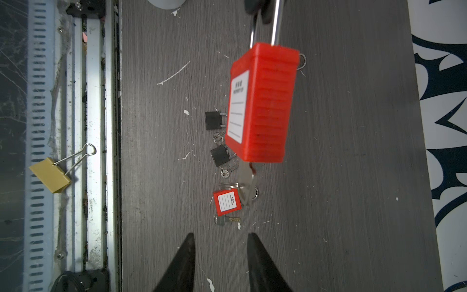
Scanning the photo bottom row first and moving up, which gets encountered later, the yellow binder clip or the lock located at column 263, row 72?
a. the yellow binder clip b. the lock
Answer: b
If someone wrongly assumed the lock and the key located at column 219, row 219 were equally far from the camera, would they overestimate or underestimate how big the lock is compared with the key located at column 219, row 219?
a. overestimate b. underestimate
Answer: a
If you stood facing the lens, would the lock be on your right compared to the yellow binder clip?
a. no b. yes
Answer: a
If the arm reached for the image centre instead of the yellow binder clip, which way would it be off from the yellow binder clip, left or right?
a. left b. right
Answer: b
